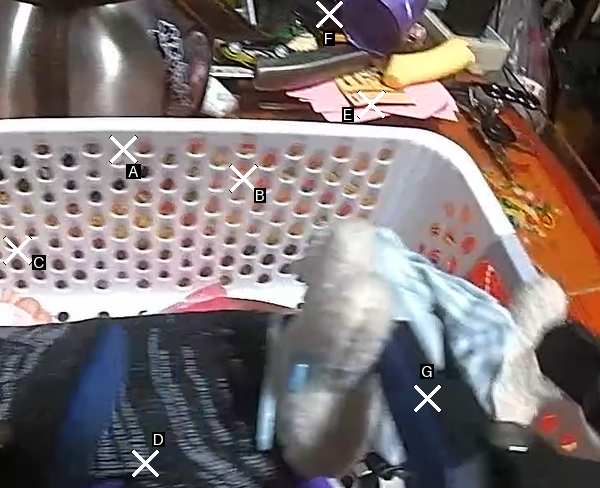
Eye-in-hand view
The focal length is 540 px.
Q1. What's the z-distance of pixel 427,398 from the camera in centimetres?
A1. ~9.7 cm

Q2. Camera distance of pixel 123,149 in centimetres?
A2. ~22.5 cm

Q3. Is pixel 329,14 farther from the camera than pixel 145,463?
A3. Yes

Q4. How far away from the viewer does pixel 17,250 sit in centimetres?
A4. ~25.2 cm

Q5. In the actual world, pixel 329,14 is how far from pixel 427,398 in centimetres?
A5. ~44.9 cm

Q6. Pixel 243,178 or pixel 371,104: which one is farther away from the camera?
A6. Pixel 371,104

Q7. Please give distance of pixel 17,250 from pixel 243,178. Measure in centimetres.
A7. ~12.4 cm

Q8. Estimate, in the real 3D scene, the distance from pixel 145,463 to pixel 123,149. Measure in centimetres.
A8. ~14.1 cm

